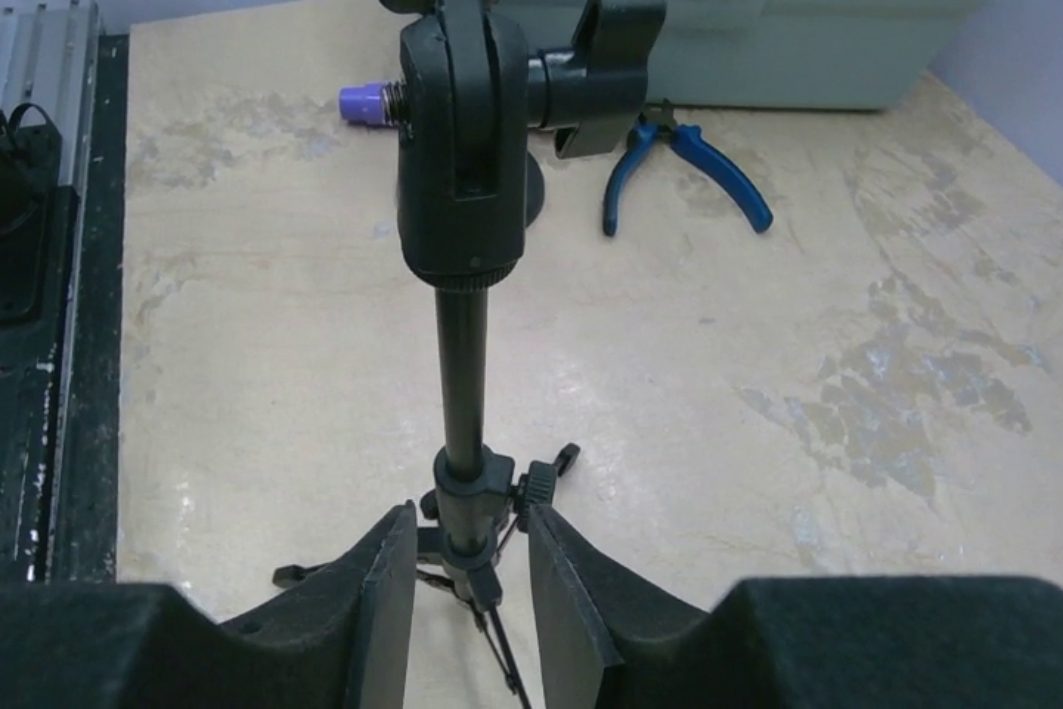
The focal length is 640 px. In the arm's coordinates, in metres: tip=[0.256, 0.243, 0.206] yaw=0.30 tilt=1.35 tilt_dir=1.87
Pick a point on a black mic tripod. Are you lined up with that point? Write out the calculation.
Black mic tripod: pixel (486, 89)
Where the gripper would land if it went straight down: (470, 672)
Gap right in the image ≈ 0.001 m
Gap up in the image ≈ 0.022 m
Image right, in the arm's axes = (cos(yaw), sin(yaw)) = (cos(0.30), sin(0.30)) = (0.955, 0.296)
Image up, in the arm's axes = (-sin(yaw), cos(yaw)) = (-0.296, 0.955)
Move = gap right × image right + gap up × image up = 0.001 × (0.955, 0.296) + 0.022 × (-0.296, 0.955) = (-0.006, 0.021) m
Goal = tip + move = (0.256, 0.243) + (-0.006, 0.021) = (0.250, 0.264) m
Length of the move = √((-0.006)² + 0.021²) = 0.022 m
Lined up (within 0.02 m)? 0.022 ≥ 0.02, so no
